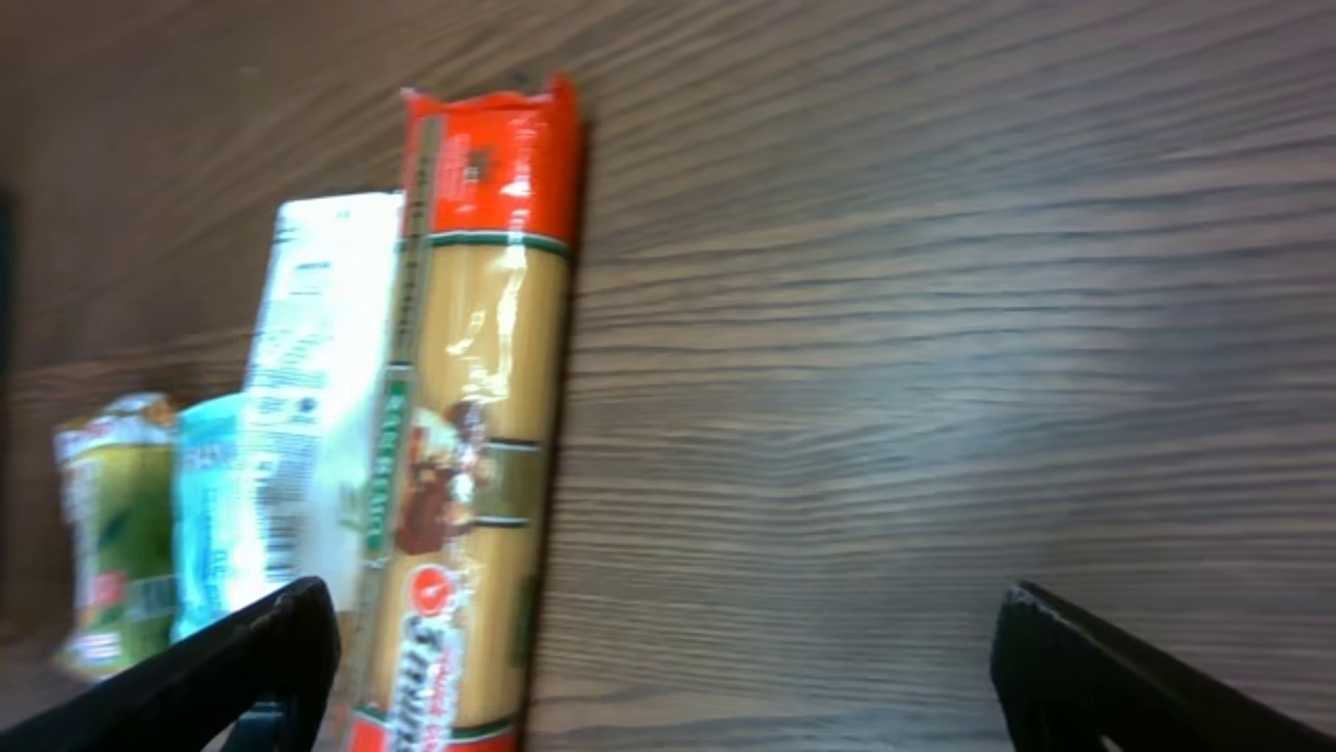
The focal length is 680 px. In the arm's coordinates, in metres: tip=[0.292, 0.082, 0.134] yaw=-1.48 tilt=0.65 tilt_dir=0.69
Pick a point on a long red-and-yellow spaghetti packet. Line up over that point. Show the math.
Long red-and-yellow spaghetti packet: at (493, 145)
Going straight down, the gripper lands at: (833, 517)
Gap right in the picture ≈ -0.121 m
Gap up in the picture ≈ 0.138 m
Picture right, in the arm's axes = (cos(yaw), sin(yaw)) = (cos(-1.48), sin(-1.48)) = (0.091, -0.996)
Picture up, in the arm's axes = (-sin(yaw), cos(yaw)) = (0.996, 0.091)
Move = gap right · picture right + gap up · picture up = -0.121 · (0.091, -0.996) + 0.138 · (0.996, 0.091) = (0.126, 0.133) m
Goal = tip + move = (0.292, 0.082) + (0.126, 0.133) = (0.418, 0.215) m
Length of the move = √(0.126² + 0.133²) = 0.183 m
Lined up before moving (within 0.02 m)? 0.183 ≥ 0.02, so no
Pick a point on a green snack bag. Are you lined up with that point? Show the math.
Green snack bag: at (113, 445)
Going straight down, the gripper lands at: (833, 517)
Gap right in the picture ≈ -0.345 m
Gap up in the picture ≈ 0.019 m
Picture right, in the arm's axes = (cos(yaw), sin(yaw)) = (cos(-1.48), sin(-1.48)) = (0.091, -0.996)
Picture up, in the arm's axes = (-sin(yaw), cos(yaw)) = (0.996, 0.091)
Move = gap right · picture right + gap up · picture up = -0.345 · (0.091, -0.996) + 0.019 · (0.996, 0.091) = (-0.012, 0.345) m
Goal = tip + move = (0.292, 0.082) + (-0.012, 0.345) = (0.280, 0.427) m
Length of the move = √((-0.012)² + 0.345²) = 0.345 m
Lined up (within 0.02 m)? 0.345 ≥ 0.02, so no
